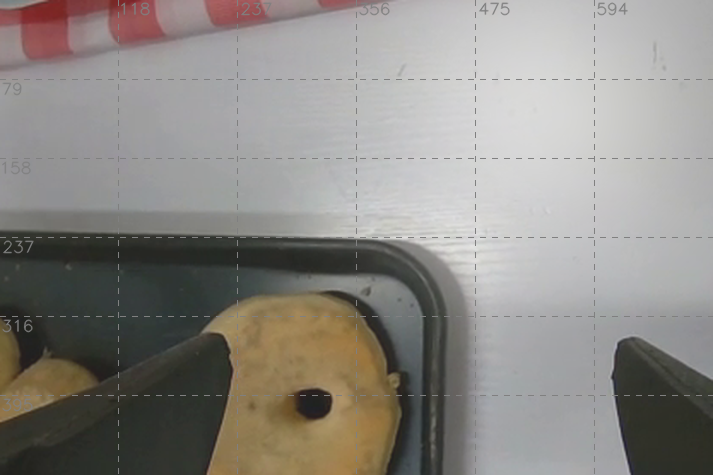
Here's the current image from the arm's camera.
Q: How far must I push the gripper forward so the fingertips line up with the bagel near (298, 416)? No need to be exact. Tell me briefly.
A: Approximately 6 centimeters.
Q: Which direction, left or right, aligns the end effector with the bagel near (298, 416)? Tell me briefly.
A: Left, I think.
